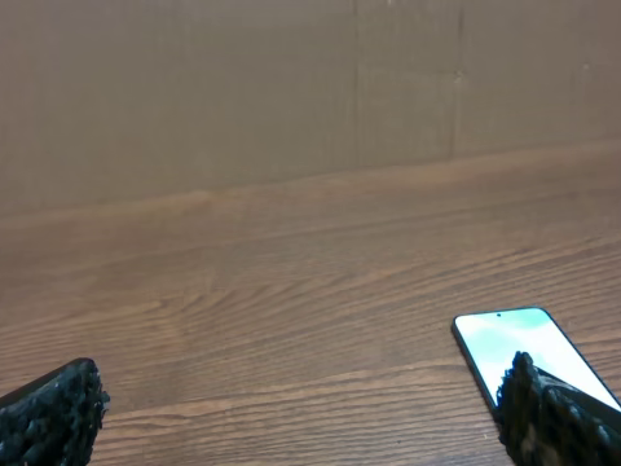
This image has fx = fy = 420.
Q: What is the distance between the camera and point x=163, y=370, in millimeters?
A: 320
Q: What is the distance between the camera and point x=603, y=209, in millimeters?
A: 475
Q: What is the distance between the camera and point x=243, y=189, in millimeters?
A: 603
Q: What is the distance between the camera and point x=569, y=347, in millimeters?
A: 297
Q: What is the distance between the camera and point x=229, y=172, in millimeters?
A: 612
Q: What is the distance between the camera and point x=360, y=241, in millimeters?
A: 459
